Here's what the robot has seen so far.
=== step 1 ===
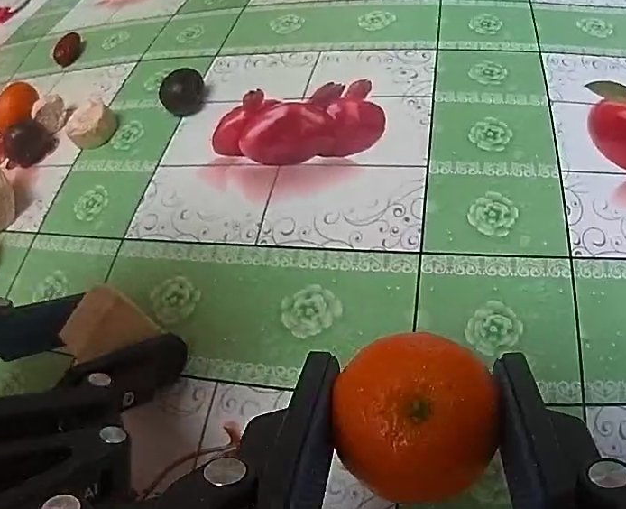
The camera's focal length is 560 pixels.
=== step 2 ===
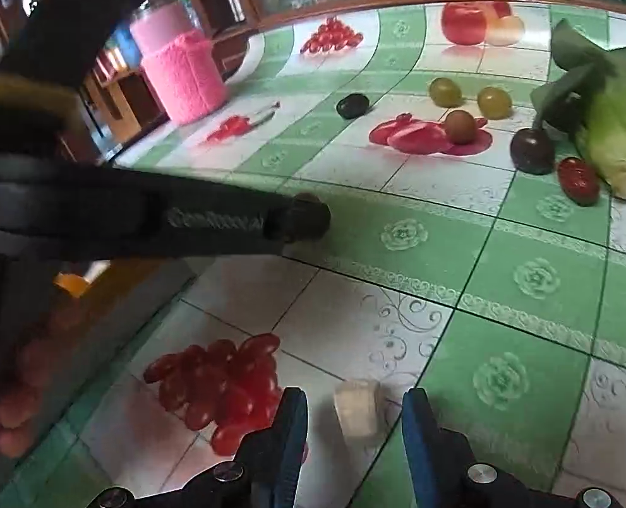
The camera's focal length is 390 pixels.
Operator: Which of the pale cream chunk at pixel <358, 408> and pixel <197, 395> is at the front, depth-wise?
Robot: the pale cream chunk at pixel <358, 408>
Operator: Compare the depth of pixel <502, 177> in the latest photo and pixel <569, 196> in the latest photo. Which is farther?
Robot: pixel <502, 177> in the latest photo
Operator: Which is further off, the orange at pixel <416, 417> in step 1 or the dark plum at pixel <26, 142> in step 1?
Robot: the dark plum
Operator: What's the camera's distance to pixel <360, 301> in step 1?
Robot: 0.202 meters
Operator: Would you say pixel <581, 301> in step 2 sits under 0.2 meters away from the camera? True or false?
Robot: true
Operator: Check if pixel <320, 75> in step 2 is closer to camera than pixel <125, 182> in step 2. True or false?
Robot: false
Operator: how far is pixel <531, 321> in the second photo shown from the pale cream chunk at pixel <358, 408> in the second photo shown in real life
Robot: 0.077 meters
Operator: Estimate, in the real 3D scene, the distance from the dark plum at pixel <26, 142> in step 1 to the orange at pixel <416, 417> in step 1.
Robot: 0.282 meters
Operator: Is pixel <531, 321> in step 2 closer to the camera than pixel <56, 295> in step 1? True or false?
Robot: true
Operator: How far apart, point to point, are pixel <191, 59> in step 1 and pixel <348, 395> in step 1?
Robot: 0.278 meters
